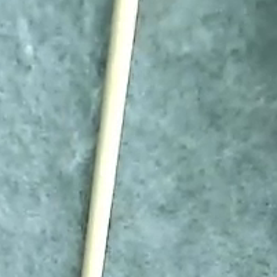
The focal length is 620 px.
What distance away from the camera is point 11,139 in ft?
0.524

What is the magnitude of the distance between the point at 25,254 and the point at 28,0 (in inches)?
2.58

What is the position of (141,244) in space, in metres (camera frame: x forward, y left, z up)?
(0.167, -0.001, -0.029)

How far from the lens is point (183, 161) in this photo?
0.163 m

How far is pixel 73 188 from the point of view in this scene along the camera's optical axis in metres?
0.163

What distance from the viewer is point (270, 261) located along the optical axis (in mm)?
170

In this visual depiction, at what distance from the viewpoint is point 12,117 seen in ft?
0.520

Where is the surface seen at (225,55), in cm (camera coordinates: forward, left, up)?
(15.8, -2.2, 2.0)

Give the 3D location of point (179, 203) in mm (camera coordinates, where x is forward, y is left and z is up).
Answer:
(165, -11, -17)

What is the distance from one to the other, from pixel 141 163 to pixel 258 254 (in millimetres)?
42

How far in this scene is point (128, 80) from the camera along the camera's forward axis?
158 millimetres

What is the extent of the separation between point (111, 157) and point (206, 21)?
41mm

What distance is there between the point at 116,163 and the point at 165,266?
3.2 centimetres

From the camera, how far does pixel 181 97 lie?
15.9 centimetres

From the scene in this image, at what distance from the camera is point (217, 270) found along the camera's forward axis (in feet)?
0.556

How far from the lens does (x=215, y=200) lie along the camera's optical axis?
0.542 ft
